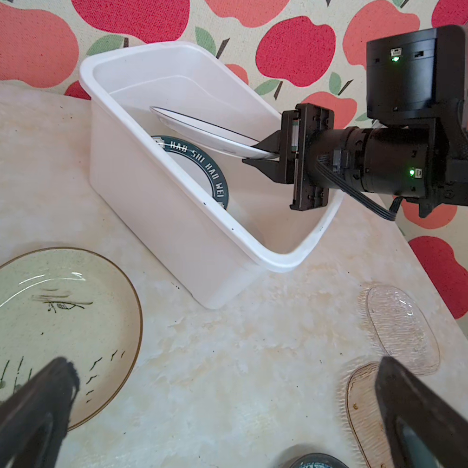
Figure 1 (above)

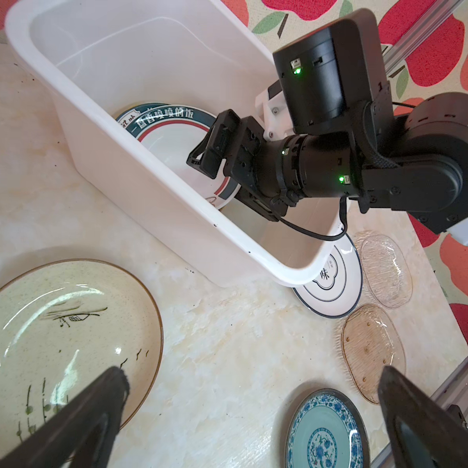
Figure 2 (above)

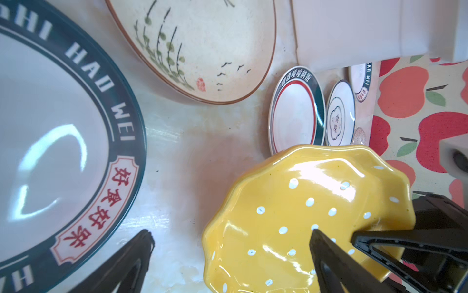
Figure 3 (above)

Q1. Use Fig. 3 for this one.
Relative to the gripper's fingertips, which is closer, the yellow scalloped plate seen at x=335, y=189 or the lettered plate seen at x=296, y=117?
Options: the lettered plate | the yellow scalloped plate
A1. the yellow scalloped plate

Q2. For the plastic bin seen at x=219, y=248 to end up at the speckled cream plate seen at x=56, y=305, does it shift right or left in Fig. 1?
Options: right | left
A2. left

